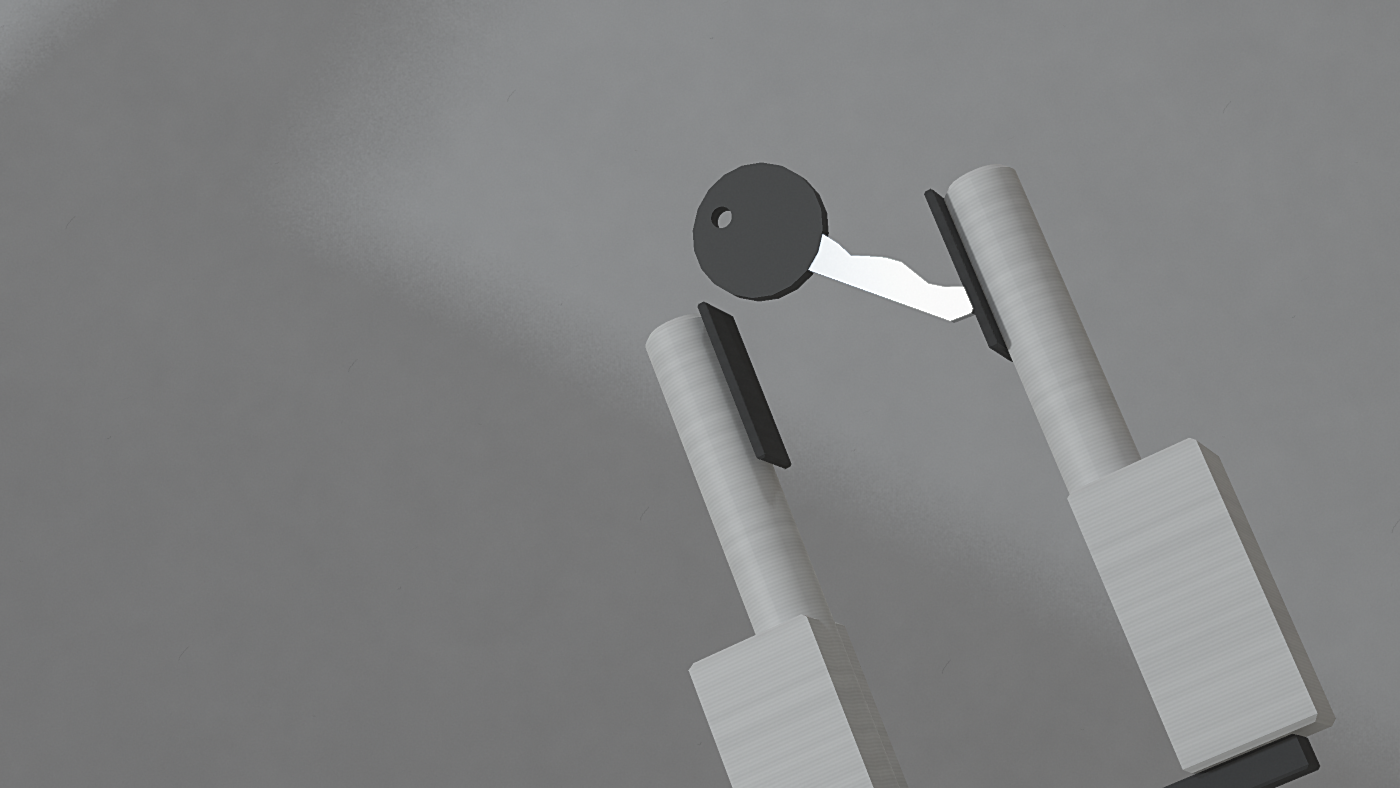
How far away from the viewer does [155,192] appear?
1.556 m

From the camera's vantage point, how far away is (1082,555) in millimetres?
1493

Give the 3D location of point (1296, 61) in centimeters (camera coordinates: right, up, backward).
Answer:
(35.3, 19.7, -158.2)

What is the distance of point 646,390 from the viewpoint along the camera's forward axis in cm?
152.1

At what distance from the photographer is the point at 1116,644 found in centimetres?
147.8

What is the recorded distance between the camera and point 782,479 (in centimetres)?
150.6

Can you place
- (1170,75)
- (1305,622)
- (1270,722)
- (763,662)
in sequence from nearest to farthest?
(1270,722) → (763,662) → (1305,622) → (1170,75)

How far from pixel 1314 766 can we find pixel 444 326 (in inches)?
44.42

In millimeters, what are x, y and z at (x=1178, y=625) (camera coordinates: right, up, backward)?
(78, -38, -436)

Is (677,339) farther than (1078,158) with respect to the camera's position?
No

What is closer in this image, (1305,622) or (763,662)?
(763,662)

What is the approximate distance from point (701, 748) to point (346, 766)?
0.636 feet

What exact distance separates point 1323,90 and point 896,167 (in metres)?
0.258

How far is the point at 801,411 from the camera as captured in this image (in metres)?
1.517

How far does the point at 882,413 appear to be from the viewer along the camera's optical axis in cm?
151.7

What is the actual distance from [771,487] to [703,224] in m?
0.051

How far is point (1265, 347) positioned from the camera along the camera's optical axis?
152.9 centimetres

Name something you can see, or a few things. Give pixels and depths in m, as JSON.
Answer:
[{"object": "key", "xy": [796, 245], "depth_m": 0.480}]
